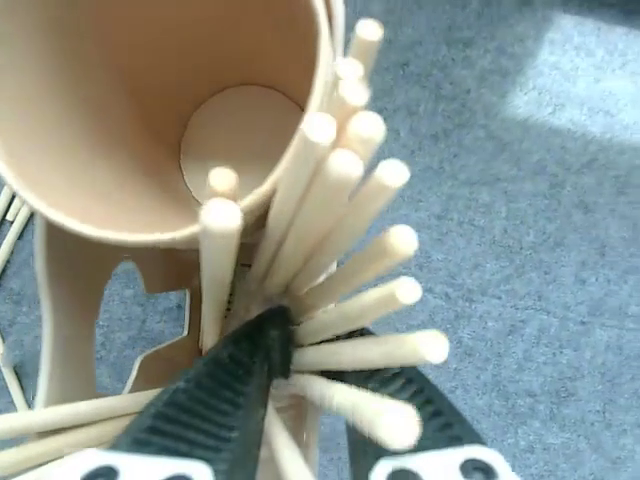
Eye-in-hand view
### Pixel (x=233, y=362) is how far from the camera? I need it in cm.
10.2 cm

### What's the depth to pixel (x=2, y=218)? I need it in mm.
256 mm

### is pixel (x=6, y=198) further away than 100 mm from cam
Yes

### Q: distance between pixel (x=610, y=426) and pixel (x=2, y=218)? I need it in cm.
40.4 cm

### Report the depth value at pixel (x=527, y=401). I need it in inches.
11.8 in

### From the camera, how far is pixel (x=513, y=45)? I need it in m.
0.298 m

